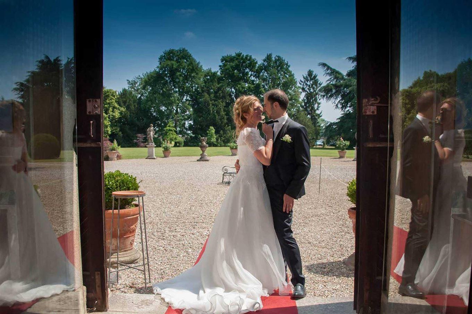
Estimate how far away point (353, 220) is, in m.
4.242
